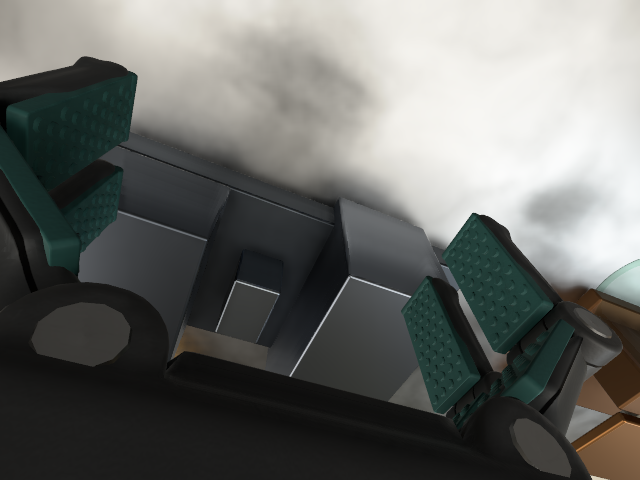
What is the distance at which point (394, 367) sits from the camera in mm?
225

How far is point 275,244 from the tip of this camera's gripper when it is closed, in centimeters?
12.6

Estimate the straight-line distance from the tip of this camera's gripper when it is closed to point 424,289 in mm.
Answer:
57

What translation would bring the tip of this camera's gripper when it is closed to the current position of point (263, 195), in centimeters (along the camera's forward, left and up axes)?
(10.8, 2.7, 2.0)

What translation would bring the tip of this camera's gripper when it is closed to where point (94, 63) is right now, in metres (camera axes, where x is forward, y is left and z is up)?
(-0.035, 0.048, 0.036)

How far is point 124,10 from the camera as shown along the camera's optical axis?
19.9cm

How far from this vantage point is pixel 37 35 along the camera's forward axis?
0.673 ft

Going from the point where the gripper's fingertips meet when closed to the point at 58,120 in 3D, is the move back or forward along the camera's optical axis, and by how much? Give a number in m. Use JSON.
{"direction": "back", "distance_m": 0.054}

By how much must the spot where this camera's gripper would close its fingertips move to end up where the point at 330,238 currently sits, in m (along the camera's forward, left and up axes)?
(0.115, -0.016, -0.008)

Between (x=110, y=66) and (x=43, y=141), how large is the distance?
3.5 centimetres

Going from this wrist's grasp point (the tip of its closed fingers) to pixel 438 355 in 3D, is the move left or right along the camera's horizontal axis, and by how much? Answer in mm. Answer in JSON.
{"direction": "right", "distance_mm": 48}

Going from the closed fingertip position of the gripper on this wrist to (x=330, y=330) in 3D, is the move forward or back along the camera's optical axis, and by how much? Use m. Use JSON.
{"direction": "forward", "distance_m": 0.078}

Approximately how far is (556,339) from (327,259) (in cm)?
16.3

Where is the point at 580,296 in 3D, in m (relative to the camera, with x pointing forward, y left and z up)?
(0.317, -0.222, -0.048)

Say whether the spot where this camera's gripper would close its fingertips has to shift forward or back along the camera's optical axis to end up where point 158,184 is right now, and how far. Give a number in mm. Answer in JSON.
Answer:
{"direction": "forward", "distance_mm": 70}

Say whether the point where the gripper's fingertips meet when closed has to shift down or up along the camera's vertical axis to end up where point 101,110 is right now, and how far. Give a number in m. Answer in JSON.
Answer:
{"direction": "up", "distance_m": 0.023}

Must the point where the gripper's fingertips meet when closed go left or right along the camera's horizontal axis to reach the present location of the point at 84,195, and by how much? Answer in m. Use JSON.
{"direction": "left", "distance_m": 0.055}

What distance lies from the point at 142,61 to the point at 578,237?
324mm

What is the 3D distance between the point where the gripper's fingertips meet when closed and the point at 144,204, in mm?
92

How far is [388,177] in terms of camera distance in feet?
0.834
